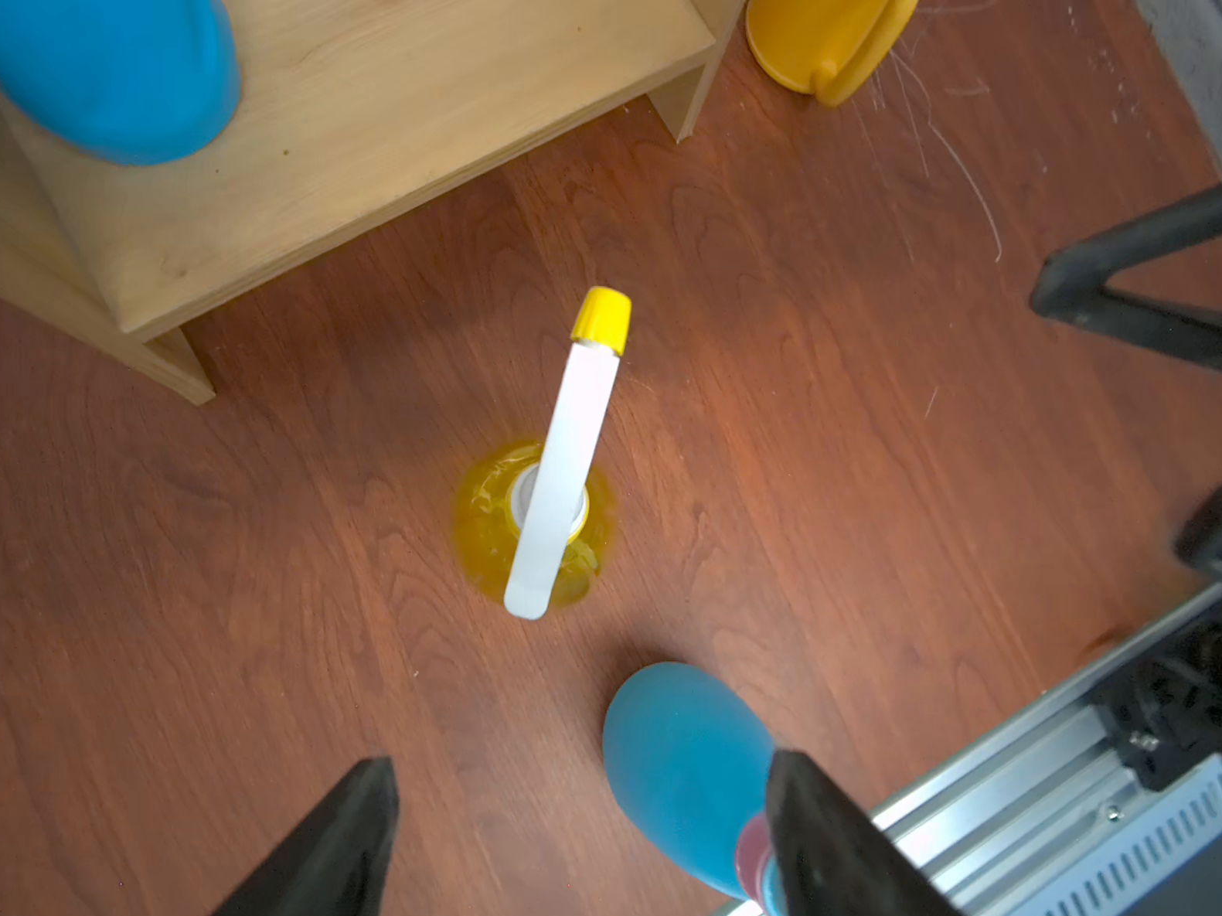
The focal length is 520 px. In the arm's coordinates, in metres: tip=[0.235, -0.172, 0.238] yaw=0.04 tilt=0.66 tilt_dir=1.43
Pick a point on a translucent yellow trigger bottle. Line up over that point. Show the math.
Translucent yellow trigger bottle: pixel (548, 515)
Where the gripper would land: (535, 636)
Error right in the picture: about -0.005 m (measured parallel to the ground, though from here the point appears right of the landing spot)
Error up in the picture: about 0.049 m
Picture right, in the arm's axes = (cos(yaw), sin(yaw)) = (cos(0.04), sin(0.04)) = (0.999, 0.040)
Picture up, in the arm's axes = (-sin(yaw), cos(yaw)) = (-0.040, 0.999)
Move = error right * picture right + error up * picture up = -0.005 * (0.999, 0.040) + 0.049 * (-0.040, 0.999) = (-0.007, 0.049) m
Target = tip + move = (0.235, -0.172) + (-0.007, 0.049) = (0.228, -0.123) m
Length of the move = sqrt((-0.007)^2 + 0.049^2) = 0.049 m
Lined up to begin with (within 0.02 m)? 0.049 >= 0.02, so no
